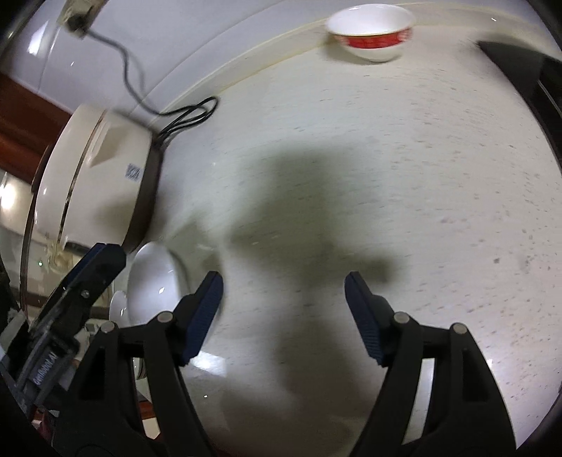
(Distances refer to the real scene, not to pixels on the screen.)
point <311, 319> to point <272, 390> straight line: 7.4 cm.
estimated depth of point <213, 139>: 26.0 cm.
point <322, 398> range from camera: 12.0 cm.
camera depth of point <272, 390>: 13.8 cm.
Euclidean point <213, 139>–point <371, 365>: 29.5 cm.
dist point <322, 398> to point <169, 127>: 43.8 cm.
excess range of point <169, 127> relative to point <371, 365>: 21.3 cm.
